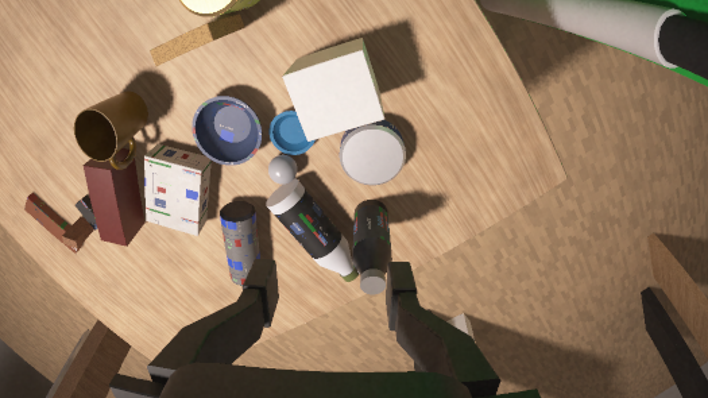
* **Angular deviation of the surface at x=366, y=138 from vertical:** 89 deg
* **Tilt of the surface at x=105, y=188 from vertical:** 89 deg
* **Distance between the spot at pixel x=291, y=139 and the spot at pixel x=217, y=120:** 10.6 centimetres
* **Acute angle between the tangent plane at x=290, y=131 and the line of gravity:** 90 deg
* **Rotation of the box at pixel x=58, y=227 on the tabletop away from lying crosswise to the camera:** 43 deg
